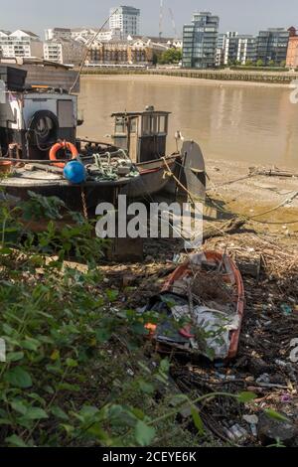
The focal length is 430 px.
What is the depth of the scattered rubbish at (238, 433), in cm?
395.5
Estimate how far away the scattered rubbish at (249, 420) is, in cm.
417.2
